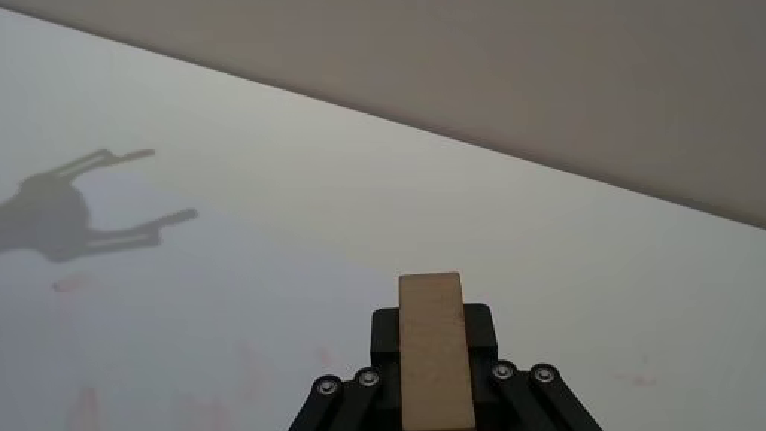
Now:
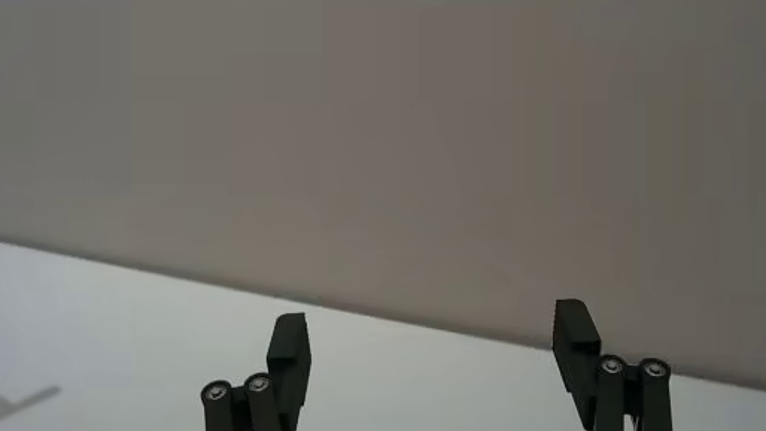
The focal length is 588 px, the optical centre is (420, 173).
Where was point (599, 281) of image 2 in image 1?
[676, 117]
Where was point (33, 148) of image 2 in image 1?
out of view
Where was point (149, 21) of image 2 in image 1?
out of view
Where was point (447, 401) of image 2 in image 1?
[509, 209]
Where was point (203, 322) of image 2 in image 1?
[283, 120]
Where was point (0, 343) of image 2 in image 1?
[104, 112]
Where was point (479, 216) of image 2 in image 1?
[564, 39]
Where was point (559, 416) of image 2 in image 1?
[615, 236]
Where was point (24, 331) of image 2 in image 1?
[124, 106]
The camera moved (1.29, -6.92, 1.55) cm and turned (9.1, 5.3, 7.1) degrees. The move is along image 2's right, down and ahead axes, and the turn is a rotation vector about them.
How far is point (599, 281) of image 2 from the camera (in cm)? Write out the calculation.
Same point in image 1: (676, 117)
Lens distortion: small
Without the rotation = (676, 117) rotated by (-9.1, -5.3, -7.1) degrees = (610, 184)
Parallax in y = 184 - 281 = -97 px
Pixels from centre = 184 - 173 = 11 px
Depth = (focal length × move down - pixels from centre × move ahead) / parallax = (588 × (-6.92) - 11 × 1.55) / (-97) = (-4068.96 - 17.05) / (-97) = -4086.01 / (-97) = 42.1 cm
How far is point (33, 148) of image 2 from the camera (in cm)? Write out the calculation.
Same point in image 1: out of view, so can't triangulate
Estimated depth ≈ 51.3 cm
